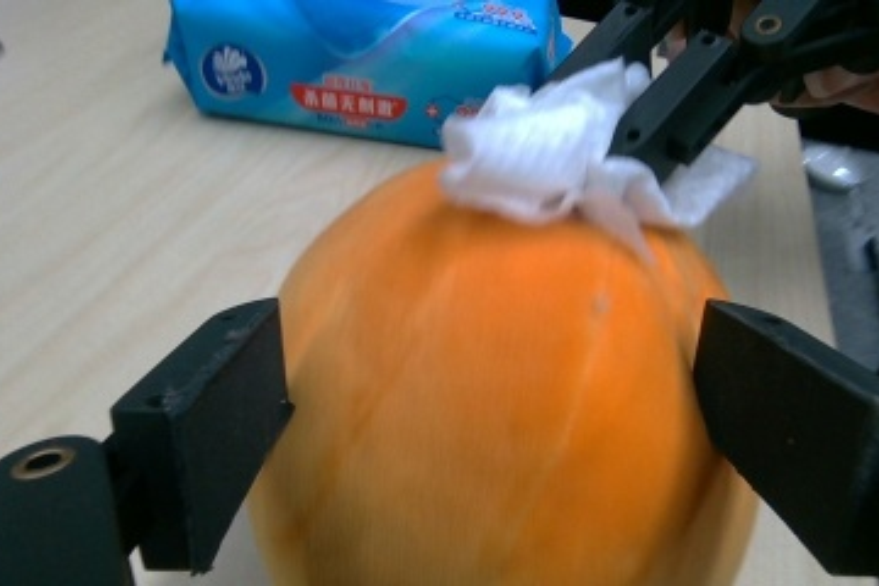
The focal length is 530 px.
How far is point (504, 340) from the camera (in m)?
0.10
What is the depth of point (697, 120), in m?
0.11
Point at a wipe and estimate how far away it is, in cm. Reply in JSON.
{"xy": [533, 172], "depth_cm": 10.2}
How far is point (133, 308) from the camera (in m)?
0.21
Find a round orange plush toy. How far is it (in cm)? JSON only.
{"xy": [494, 457], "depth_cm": 8.9}
